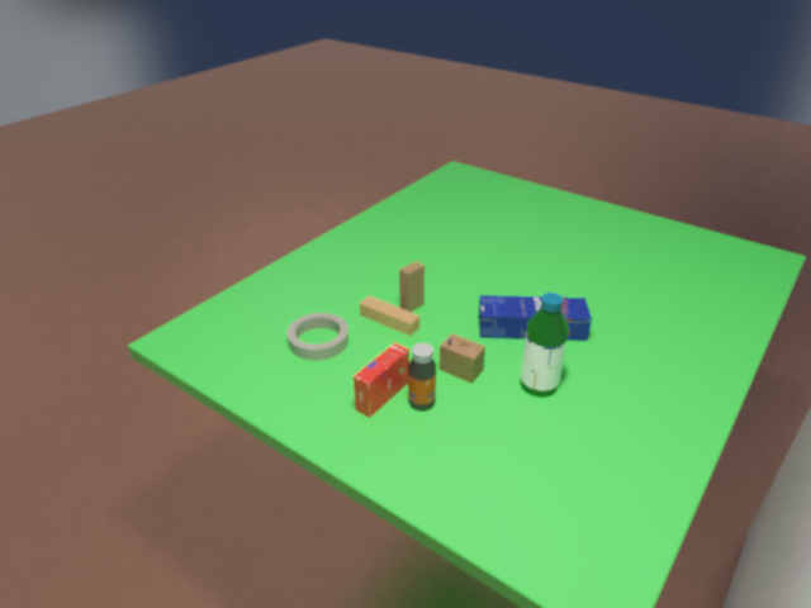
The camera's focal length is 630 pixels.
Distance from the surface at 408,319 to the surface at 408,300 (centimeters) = 5.7
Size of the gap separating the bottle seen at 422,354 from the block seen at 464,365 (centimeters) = 5.7
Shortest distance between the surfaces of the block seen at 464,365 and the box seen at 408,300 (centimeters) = 14.1
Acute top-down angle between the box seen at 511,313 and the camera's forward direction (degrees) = 87
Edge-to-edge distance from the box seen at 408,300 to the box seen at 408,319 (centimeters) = 2.3
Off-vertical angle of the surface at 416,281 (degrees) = 0
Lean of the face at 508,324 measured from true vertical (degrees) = 0
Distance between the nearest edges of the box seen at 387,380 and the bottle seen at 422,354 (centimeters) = 1.9
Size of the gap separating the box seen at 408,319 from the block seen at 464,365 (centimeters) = 8.6
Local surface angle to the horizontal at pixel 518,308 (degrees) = 0
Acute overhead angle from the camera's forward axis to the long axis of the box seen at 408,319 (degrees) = 55
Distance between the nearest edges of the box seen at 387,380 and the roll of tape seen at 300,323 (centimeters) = 10.8
